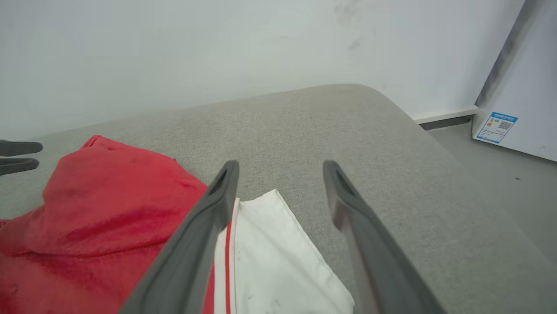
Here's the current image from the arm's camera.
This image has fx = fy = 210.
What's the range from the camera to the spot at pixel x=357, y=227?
7.5 centimeters.
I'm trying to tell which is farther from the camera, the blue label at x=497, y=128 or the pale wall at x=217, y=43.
The blue label.
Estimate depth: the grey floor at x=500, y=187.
62.1 centimeters.
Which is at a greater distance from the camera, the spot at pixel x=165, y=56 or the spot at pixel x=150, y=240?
The spot at pixel x=165, y=56.
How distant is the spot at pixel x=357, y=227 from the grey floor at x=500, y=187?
85.8 centimeters.
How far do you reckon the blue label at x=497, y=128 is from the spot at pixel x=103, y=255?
105.1 centimeters.
